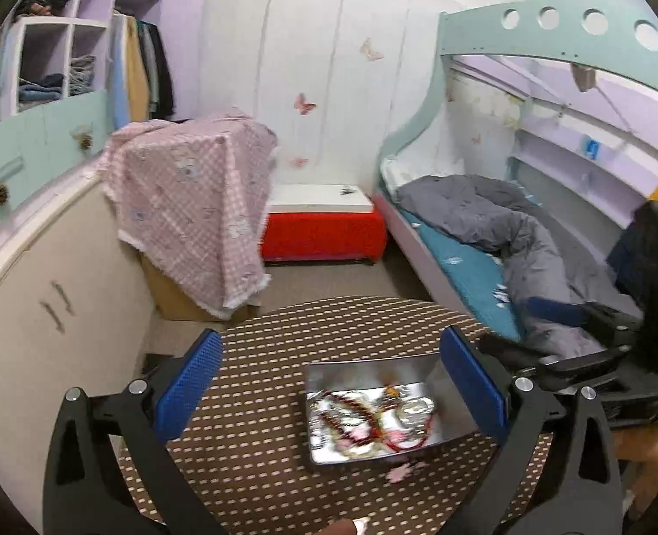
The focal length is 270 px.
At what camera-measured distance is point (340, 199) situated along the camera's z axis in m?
1.447

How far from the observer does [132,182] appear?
70.1 cm

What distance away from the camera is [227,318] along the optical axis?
1.084 m

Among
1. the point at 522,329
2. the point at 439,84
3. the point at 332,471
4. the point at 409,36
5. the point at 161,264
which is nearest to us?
the point at 332,471

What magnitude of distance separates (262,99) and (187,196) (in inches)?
32.52

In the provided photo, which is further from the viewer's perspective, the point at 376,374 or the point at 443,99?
the point at 443,99

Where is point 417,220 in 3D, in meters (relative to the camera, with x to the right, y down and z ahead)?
(0.435, -0.226, 1.255)

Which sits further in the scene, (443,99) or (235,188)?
(443,99)

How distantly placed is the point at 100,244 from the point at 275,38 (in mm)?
1288

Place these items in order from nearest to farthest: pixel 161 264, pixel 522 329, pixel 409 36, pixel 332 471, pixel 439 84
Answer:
pixel 332 471 < pixel 522 329 < pixel 161 264 < pixel 409 36 < pixel 439 84

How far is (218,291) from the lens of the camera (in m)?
0.977

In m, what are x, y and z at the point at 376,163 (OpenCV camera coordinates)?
(0.302, -0.655, 1.584)

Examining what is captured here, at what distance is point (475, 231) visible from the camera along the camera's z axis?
107.4cm

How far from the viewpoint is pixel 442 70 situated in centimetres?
120.3

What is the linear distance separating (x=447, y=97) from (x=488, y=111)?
1.209ft

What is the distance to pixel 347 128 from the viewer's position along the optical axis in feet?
4.652

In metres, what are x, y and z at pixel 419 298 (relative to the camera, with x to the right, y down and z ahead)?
(0.506, 0.176, 1.442)

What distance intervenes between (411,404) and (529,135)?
7.013 feet

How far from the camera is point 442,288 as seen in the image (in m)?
0.988

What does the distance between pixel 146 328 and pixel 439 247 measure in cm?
133.3

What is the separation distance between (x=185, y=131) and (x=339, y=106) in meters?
0.906

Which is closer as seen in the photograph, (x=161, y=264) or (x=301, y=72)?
(x=161, y=264)

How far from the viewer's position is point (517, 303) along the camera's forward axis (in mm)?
753
